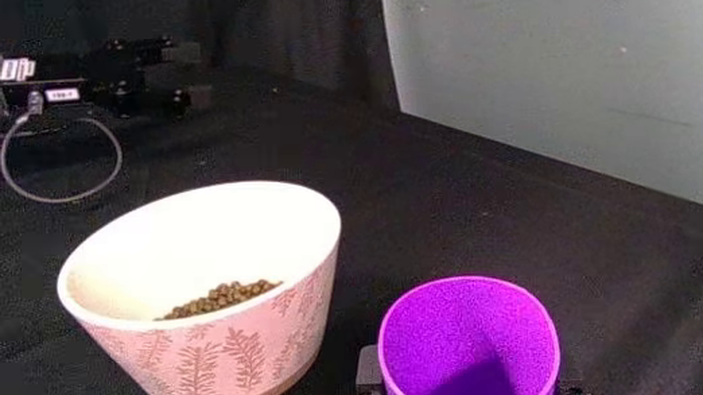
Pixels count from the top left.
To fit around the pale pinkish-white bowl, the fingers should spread 0.128 m.
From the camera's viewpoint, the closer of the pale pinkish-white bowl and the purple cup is the purple cup.
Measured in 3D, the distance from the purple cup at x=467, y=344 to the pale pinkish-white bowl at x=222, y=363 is 0.121 m.
